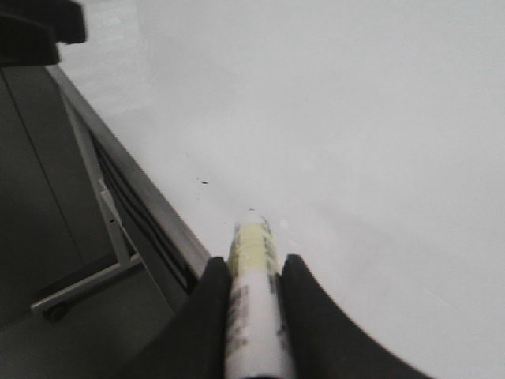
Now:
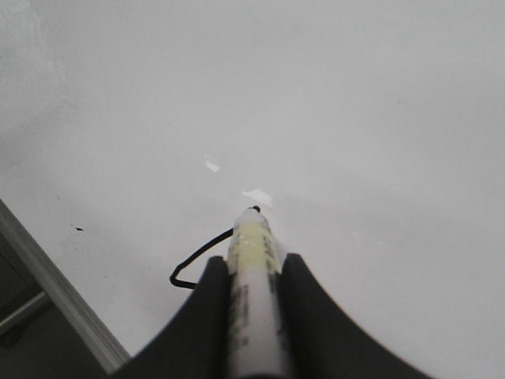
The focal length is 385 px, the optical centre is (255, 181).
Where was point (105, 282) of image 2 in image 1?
[221, 228]
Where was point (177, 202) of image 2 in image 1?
[297, 172]
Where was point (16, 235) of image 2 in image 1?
[143, 185]
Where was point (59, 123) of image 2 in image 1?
[196, 100]
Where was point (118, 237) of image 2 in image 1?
[239, 194]
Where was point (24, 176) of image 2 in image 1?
[157, 139]
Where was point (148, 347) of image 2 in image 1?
on the gripper
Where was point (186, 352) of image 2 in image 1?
on the gripper
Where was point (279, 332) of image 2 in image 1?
on the gripper
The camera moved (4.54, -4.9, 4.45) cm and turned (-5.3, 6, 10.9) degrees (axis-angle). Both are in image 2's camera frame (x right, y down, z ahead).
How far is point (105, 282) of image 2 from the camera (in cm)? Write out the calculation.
Same point in image 1: (221, 228)
Lens distortion: small
Without the rotation = (221, 228) rotated by (5.3, -6, -10.9) degrees = (187, 202)
Parallax in x = 187 - 105 = 82 px
Pixels from centre = 187 - 255 = -68 px
Depth = (focal length * move right - pixels from centre * move ahead) / parallax = (385 * 4.54 - (-68) * 4.45) / 82 = (1747.9 - (-302.6)) / 82 = 2050.5 / 82 = 25.0 cm
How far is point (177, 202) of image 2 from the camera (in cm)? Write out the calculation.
Same point in image 1: (297, 172)
Lens distortion: small
Without the rotation = (297, 172) rotated by (5.3, -6, -10.9) degrees = (251, 133)
Parallax in x = 251 - 177 = 74 px
Pixels from centre = 251 - 255 = -4 px
Depth = (focal length * move right - pixels from centre * move ahead) / parallax = (385 * 4.54 - (-4) * 4.45) / 74 = (1747.9 - (-17.8)) / 74 = 1765.7 / 74 = 23.9 cm
